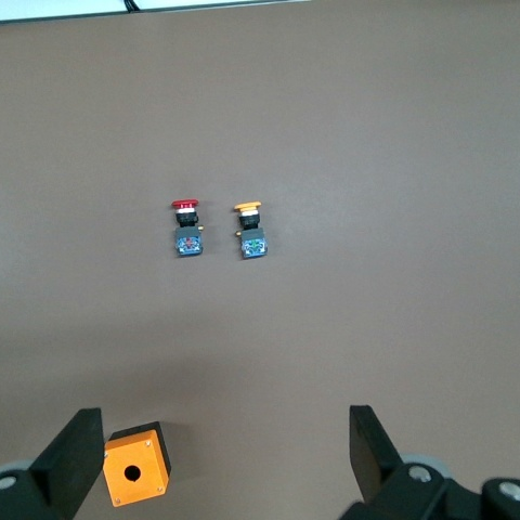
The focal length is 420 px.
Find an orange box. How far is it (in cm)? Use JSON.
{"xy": [137, 468], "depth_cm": 56.3}
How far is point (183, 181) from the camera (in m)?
0.614
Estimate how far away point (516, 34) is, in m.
0.631
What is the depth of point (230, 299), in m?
0.622
